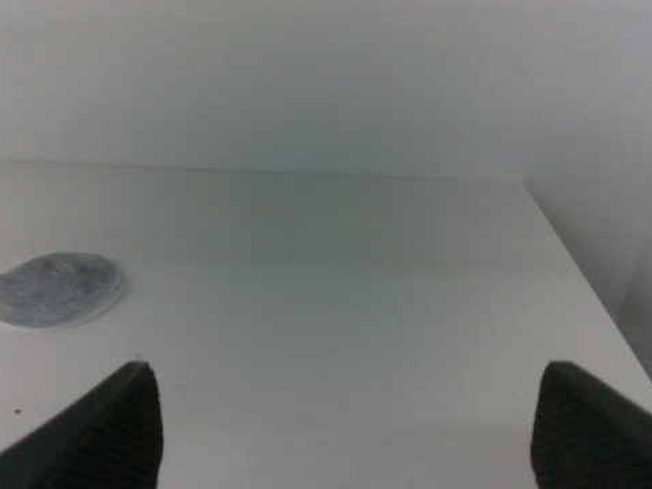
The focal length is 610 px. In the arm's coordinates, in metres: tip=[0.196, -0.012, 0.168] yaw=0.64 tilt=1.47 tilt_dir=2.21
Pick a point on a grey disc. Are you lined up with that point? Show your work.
Grey disc: pixel (59, 290)
Spot straight below the gripper: below the picture
Error right in the picture ≈ -0.181 m
Error up in the picture ≈ 0.277 m
Picture right, in the arm's axes = (cos(yaw), sin(yaw)) = (cos(0.64), sin(0.64)) = (0.802, 0.597)
Picture up, in the arm's axes = (-sin(yaw), cos(yaw)) = (-0.597, 0.802)
Move = error right × picture right + error up × picture up = -0.181 × (0.802, 0.597) + 0.277 × (-0.597, 0.802) = (-0.311, 0.114) m
New position = tip + move = (0.196, -0.012) + (-0.311, 0.114) = (-0.115, 0.102) m
Distance to move = √((-0.311)² + 0.114²) = 0.331 m
Lined up (within 0.02 m)? 0.331 ≥ 0.02, so no
